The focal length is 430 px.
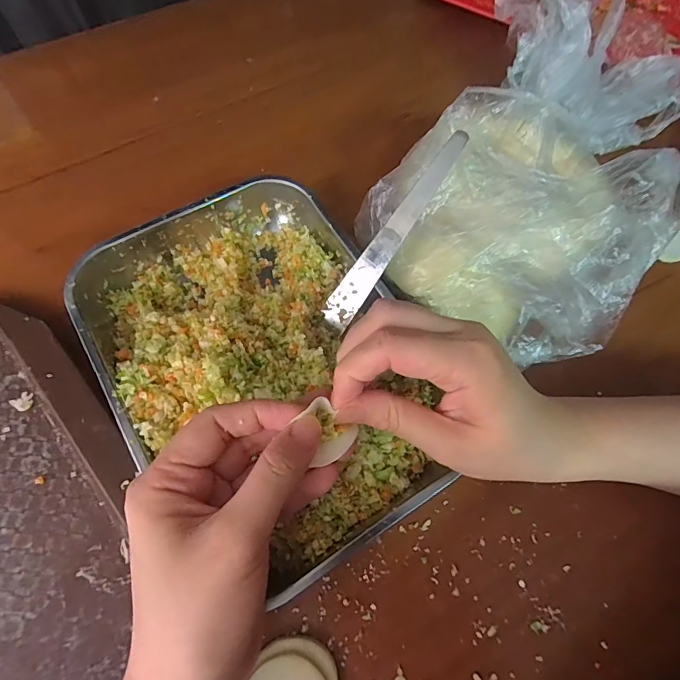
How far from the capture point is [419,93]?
1.370 ft

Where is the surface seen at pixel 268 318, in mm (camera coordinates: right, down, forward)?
(-48, -15, 291)

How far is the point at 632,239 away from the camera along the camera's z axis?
27.2 centimetres

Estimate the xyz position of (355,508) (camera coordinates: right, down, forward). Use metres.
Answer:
(0.009, 0.099, 0.253)

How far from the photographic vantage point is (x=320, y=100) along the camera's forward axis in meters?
0.44

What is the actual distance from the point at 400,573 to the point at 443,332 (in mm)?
157

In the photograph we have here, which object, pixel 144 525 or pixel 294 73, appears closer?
pixel 144 525

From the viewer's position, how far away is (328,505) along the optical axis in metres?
0.24

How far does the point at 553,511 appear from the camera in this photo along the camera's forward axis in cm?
27.8

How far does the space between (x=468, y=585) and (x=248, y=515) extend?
16.5 centimetres

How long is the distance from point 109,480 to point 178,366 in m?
0.08

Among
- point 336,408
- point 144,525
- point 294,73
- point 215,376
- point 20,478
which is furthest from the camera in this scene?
point 294,73

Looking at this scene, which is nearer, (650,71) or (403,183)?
(403,183)

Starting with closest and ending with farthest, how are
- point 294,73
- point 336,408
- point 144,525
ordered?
1. point 144,525
2. point 336,408
3. point 294,73

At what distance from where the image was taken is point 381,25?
1.523 feet

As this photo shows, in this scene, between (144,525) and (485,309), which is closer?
(144,525)

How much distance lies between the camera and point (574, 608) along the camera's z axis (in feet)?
0.85

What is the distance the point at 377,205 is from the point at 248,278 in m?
0.11

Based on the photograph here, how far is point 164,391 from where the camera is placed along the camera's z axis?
25.9 cm

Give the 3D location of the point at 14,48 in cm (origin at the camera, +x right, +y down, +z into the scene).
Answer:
(-47.2, -42.3, 62.3)

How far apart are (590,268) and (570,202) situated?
0.04m

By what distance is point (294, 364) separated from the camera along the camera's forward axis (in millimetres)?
269

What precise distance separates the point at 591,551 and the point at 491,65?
0.41 m
